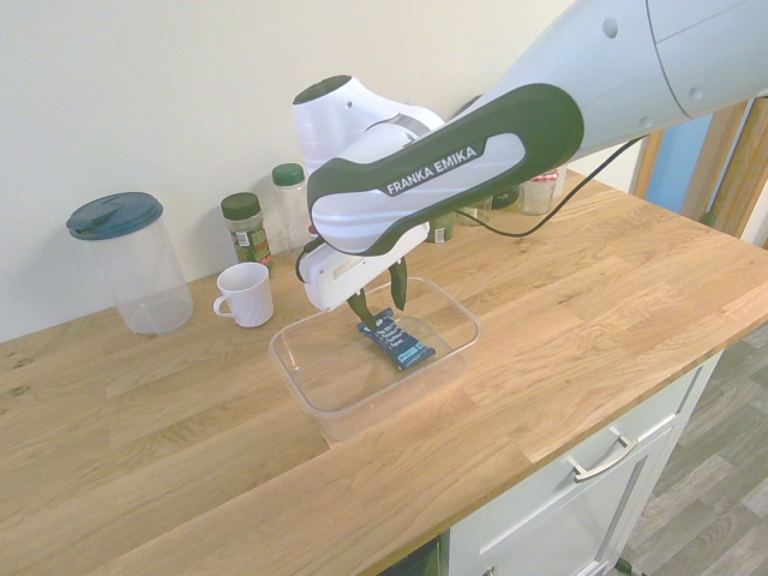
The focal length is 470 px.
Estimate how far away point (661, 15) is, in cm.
27.5
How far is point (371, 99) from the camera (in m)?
0.47
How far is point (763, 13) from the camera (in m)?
0.24
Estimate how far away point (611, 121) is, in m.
0.30
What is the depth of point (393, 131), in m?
0.45
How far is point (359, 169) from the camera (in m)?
0.39
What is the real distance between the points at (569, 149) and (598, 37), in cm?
6.6
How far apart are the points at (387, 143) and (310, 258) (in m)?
0.19
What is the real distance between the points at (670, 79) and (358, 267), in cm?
39.7
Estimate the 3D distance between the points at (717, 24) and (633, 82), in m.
0.05
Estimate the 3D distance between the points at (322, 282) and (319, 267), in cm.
2.2
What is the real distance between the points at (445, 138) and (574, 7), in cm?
11.3
